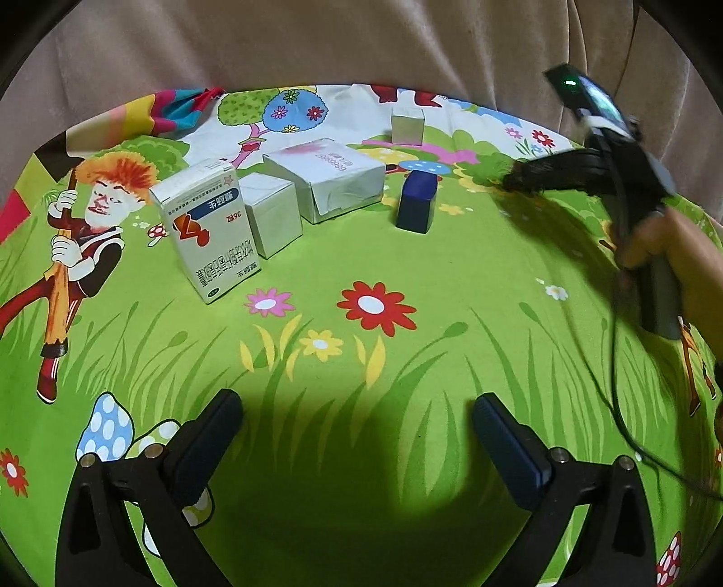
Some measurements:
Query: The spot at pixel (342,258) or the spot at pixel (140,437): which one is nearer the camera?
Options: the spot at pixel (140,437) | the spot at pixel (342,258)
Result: the spot at pixel (140,437)
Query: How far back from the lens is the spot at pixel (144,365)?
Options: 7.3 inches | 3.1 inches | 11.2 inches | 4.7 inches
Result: 4.7 inches
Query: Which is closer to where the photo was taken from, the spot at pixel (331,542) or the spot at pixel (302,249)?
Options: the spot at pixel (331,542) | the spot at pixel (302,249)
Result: the spot at pixel (331,542)
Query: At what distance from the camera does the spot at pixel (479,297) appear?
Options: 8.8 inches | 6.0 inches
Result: 6.0 inches
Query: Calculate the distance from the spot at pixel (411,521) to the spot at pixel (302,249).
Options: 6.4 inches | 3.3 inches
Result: 6.4 inches
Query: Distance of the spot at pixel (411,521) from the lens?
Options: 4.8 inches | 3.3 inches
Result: 3.3 inches
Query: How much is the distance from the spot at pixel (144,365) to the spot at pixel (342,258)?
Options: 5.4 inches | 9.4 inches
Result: 5.4 inches
